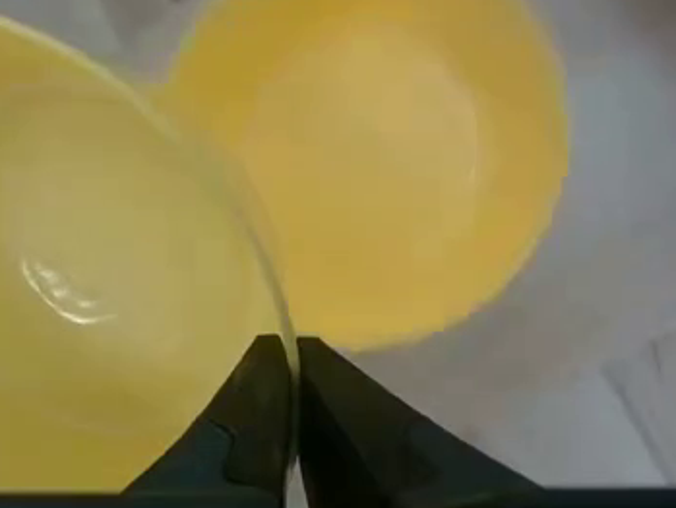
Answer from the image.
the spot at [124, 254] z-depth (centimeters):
13.6
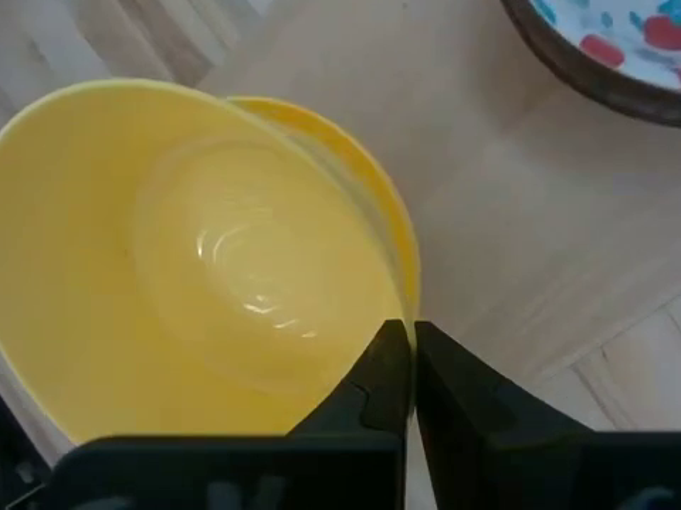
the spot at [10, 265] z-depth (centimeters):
13.6
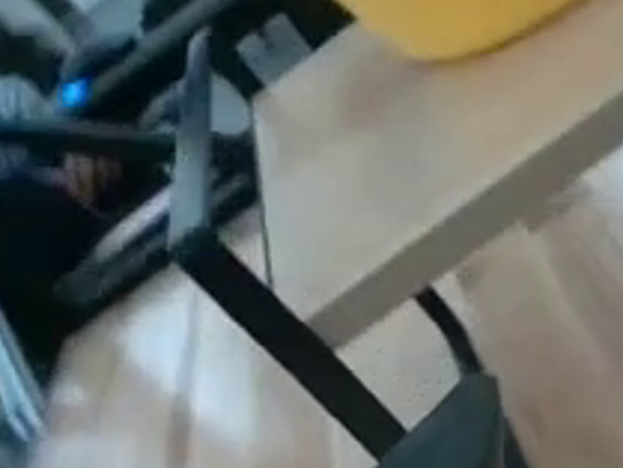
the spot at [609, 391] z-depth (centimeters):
35.0
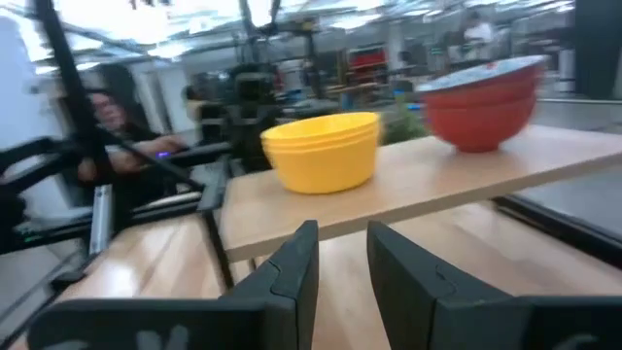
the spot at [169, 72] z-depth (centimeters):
367.8
